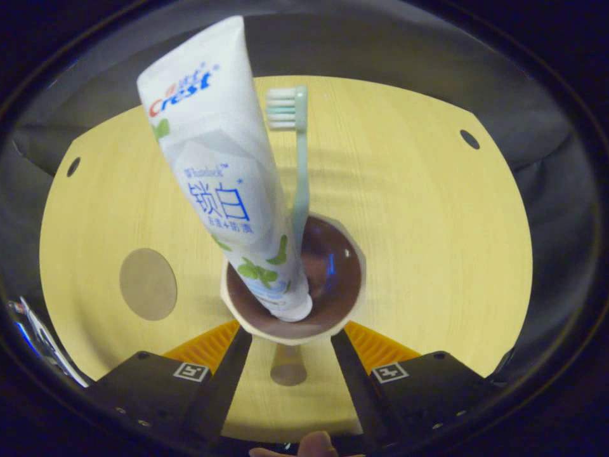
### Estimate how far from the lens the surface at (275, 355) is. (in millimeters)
182 mm

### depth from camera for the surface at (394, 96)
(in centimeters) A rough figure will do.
30 cm

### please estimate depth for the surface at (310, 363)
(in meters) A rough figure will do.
0.18 m

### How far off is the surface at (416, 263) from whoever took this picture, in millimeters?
220 mm

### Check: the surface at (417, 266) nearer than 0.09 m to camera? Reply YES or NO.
NO

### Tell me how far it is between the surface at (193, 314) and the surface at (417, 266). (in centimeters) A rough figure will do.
27 cm

